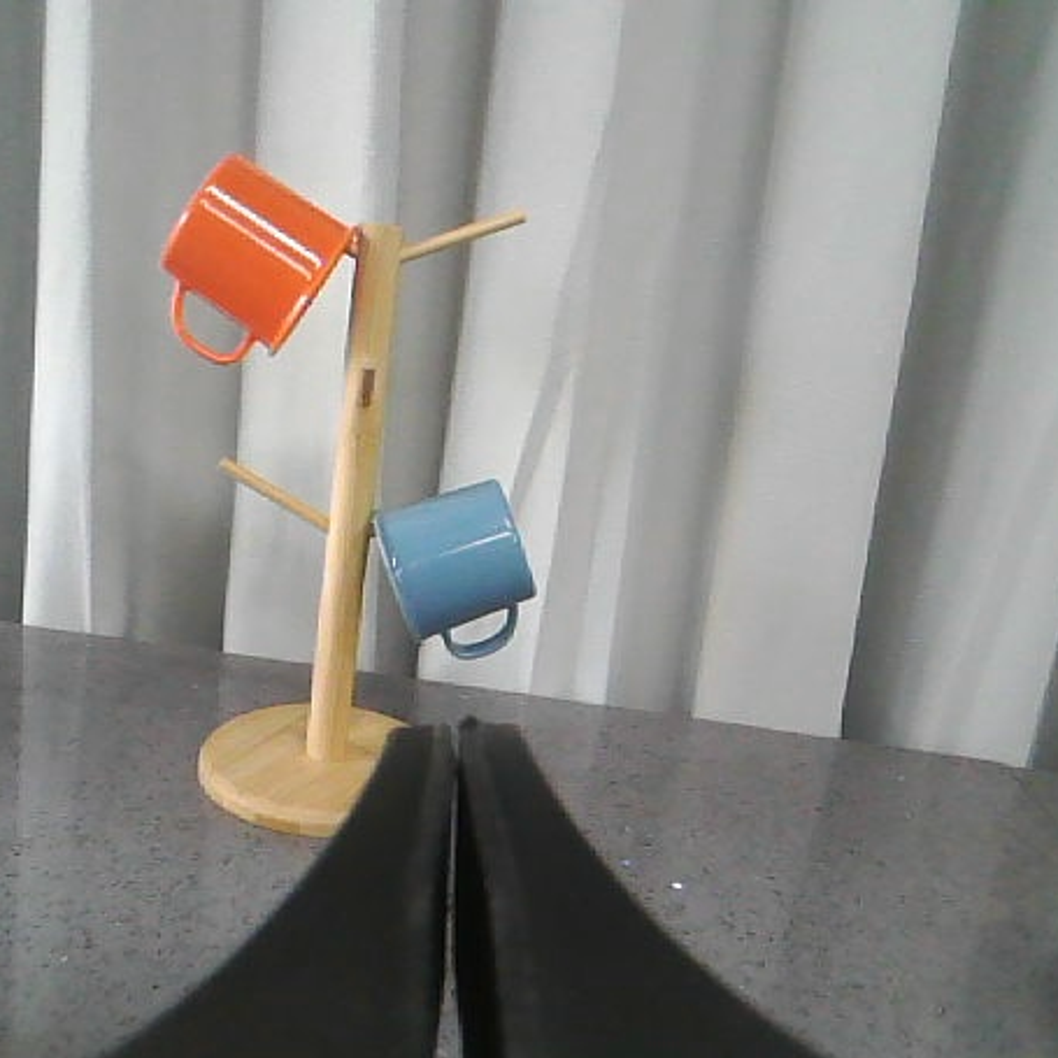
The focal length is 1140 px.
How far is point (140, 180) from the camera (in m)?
0.696
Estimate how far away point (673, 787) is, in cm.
65.0
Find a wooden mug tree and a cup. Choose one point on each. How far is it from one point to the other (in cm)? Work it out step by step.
Wooden mug tree: at (289, 768), depth ≈ 59.5 cm
Cup: at (449, 547), depth ≈ 56.1 cm
Offset in the image plane ≈ 14.2 cm
Depth offset = 59.5 − 56.1 = 3.4 cm
Straight-line distance = √(offset in the image plane² + depth offset²) = √(14.2² + 3.4²) = 14.6 cm
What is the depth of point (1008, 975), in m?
0.517
